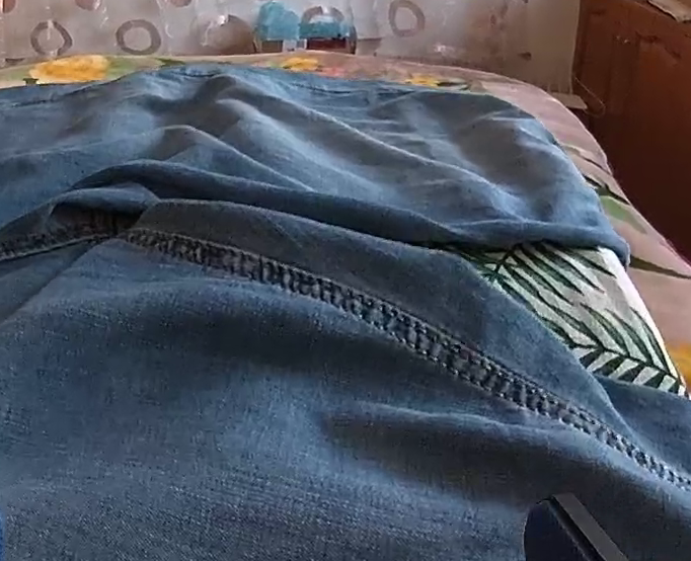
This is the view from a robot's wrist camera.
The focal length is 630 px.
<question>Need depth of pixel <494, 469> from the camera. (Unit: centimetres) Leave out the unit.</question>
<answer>17.5</answer>
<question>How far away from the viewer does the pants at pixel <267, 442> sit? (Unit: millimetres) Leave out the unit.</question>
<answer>176</answer>
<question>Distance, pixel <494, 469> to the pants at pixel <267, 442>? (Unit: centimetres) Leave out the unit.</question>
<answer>6.7</answer>
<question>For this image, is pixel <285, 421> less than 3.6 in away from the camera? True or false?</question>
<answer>false</answer>
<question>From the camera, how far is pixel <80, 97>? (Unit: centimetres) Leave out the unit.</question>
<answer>42.3</answer>
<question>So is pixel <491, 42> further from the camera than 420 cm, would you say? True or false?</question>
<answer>false</answer>
